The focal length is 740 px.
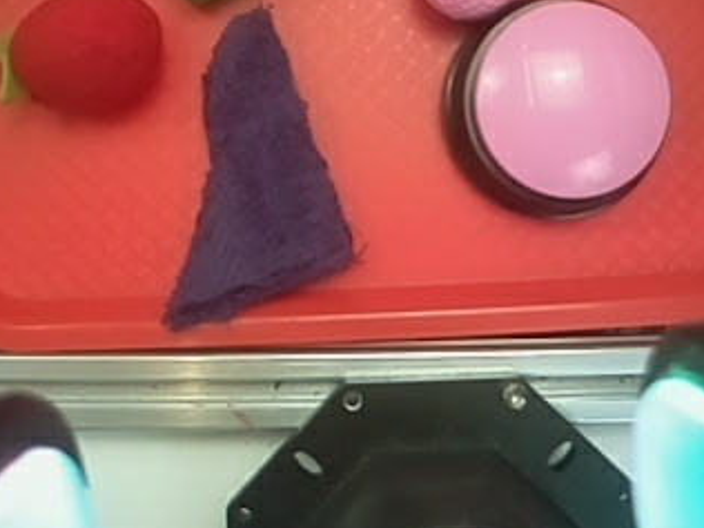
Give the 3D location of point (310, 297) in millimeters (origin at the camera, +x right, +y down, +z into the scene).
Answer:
(-16, 13, 290)

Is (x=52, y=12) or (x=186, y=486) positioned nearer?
(x=52, y=12)

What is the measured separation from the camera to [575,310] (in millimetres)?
282

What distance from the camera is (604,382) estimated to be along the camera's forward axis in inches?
11.32

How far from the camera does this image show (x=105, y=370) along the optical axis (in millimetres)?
294

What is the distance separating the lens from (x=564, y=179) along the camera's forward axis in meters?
0.257

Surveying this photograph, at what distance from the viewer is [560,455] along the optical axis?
276 millimetres

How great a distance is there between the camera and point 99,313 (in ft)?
0.950

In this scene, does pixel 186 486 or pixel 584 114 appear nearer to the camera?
pixel 584 114

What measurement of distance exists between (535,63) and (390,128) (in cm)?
6.2

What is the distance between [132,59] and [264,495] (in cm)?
16.6

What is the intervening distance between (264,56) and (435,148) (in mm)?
75

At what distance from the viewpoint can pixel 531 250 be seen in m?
0.288

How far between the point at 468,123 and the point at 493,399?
10.3 centimetres

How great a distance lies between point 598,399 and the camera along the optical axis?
288 millimetres

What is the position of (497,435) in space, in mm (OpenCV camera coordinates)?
(54, 63, 277)

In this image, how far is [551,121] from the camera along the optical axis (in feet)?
0.831

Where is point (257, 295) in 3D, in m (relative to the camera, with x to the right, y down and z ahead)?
(-0.036, 0.012, 0.286)

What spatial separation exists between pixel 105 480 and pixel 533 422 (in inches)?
6.57

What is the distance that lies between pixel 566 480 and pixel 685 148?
0.446 ft
